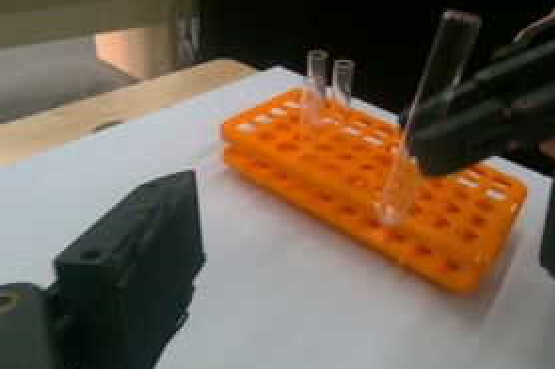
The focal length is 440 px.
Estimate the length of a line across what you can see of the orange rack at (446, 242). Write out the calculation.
True size ≈ 23.9 cm
Opposite edges: (242, 114), (502, 244)
Apparent size = √((502 - 242)² + (244 - 114)²) = 291 px
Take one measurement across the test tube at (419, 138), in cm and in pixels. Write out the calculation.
True size ≈ 10.1 cm
Opposite edges: (389, 226), (463, 13)
Apparent size = √((463 - 389)² + (226 - 13)²) = 225 px
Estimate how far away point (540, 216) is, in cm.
40.9
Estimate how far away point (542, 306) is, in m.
0.318
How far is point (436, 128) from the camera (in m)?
0.179
